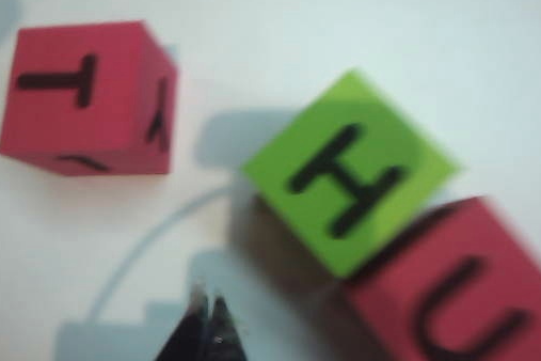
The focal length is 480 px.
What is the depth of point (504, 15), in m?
0.21
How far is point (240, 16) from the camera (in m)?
0.23
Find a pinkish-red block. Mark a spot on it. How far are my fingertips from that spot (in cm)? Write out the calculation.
Where the fingertips would meet: pixel (209, 309), depth ≈ 9.6 cm
Pinkish-red block: pixel (91, 111), depth ≈ 17.8 cm
Forward = object depth - fingertip depth = 17.8 - 9.6 = 8.2 cm
Right of the fingertips ≈ -5.1 cm
Down from the fingertips ≈ -4.0 cm
Distance = sqrt(forward^2 + right^2 + down^2) = sqrt(8.2^2 + (-5.1)^2 + (-4.0)^2) = 10.5 cm
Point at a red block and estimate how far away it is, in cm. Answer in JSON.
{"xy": [458, 302], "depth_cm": 14.4}
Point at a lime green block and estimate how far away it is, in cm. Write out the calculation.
Pixel: (349, 172)
Edges: (290, 227), (406, 120)
Size in pixels = sqrt((406 - 290)^2 + (227 - 120)^2) = 158 px
Actual size ≈ 5.2 cm
Depth = focal length * actual size / size in pixels = 480 * 5.2 / 158 = 15.8 cm
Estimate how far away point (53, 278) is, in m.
0.21
